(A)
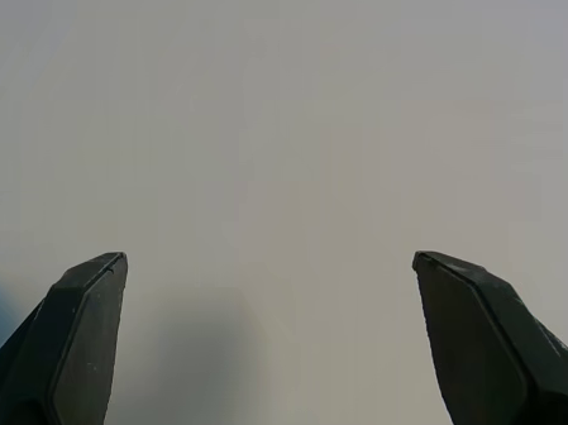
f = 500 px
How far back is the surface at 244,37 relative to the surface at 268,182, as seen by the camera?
6.3 cm
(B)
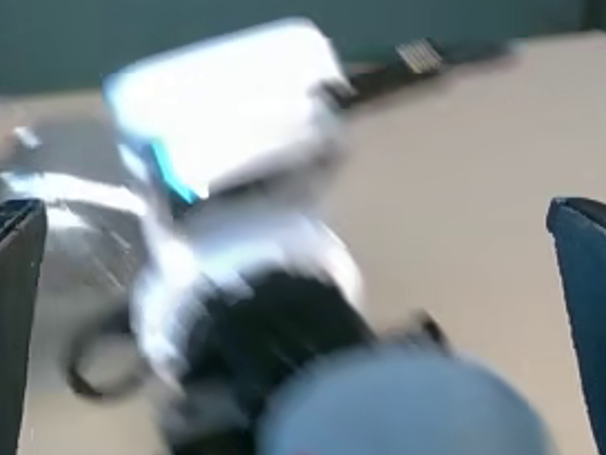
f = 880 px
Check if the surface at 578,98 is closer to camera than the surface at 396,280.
no
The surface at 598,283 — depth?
11.7 cm
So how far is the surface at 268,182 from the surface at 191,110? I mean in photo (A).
6.3 cm
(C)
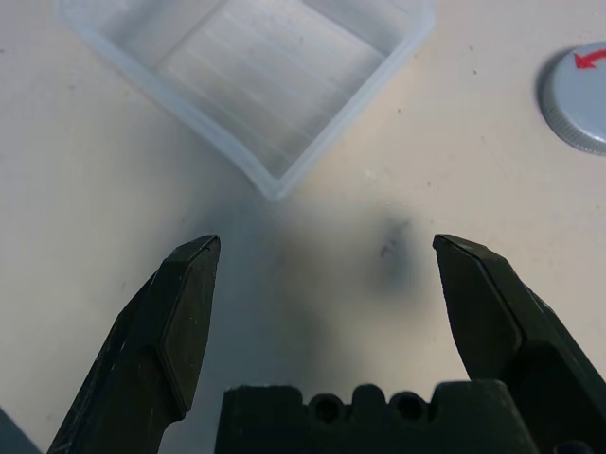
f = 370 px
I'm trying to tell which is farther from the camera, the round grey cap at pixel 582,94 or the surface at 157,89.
the surface at 157,89
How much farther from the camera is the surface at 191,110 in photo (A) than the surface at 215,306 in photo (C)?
11.7 cm
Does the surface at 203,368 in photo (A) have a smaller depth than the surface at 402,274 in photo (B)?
yes
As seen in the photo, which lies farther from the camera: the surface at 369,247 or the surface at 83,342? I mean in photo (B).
the surface at 369,247
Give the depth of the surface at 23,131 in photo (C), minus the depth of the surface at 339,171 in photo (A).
-7.6 cm
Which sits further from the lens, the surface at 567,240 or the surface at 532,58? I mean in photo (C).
the surface at 532,58
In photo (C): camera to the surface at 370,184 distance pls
17.1 cm
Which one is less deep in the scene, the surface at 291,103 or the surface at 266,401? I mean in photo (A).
the surface at 266,401
